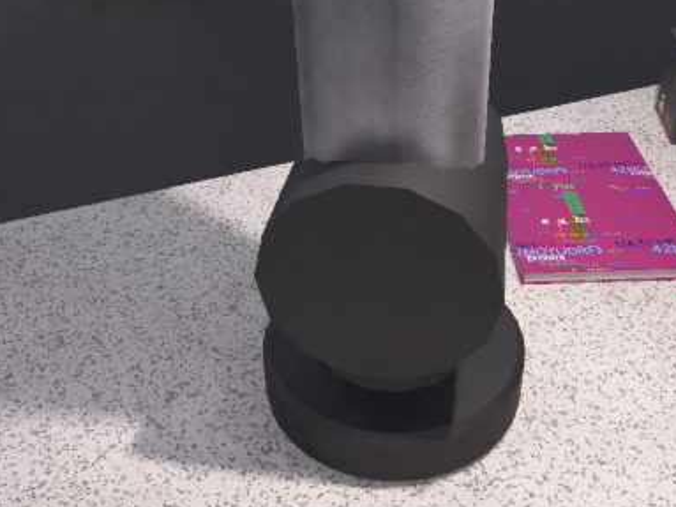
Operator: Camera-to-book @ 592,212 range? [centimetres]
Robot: 57.6 cm.
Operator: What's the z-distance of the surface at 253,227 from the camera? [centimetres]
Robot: 59.5 cm.
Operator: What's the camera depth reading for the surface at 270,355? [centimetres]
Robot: 44.2 cm.
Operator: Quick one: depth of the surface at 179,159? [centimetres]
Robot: 206.7 cm.
